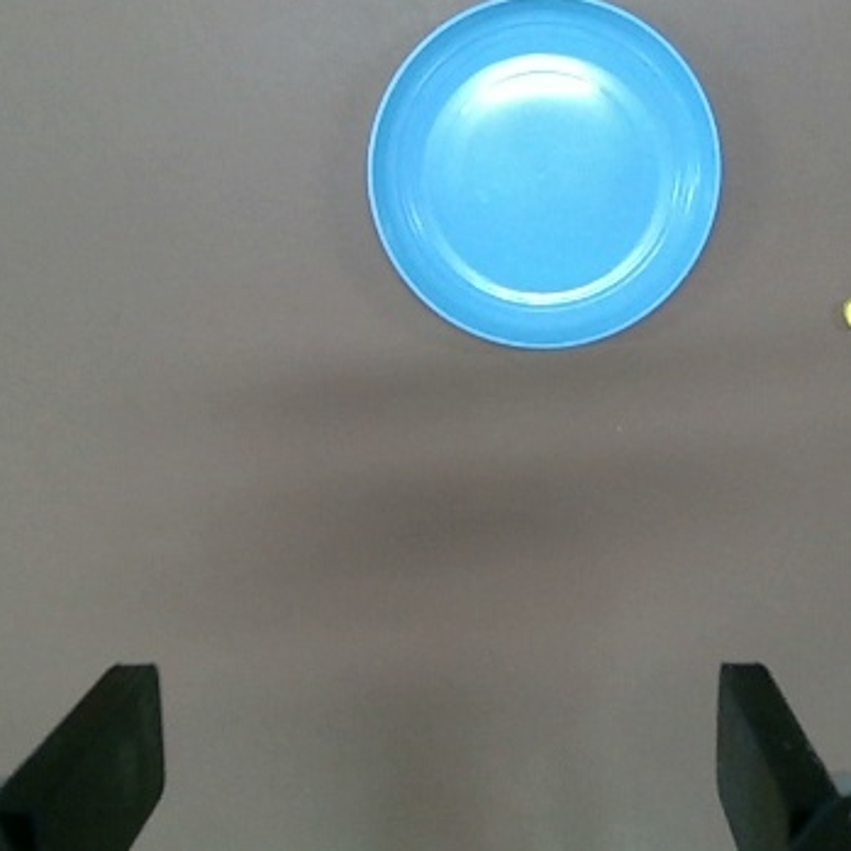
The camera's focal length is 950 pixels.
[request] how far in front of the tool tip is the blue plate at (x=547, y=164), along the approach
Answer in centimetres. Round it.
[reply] Approximately 39 centimetres.
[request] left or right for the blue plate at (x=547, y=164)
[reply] Right.
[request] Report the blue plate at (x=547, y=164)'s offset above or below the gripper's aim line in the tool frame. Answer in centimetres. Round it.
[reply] Up 12 centimetres.
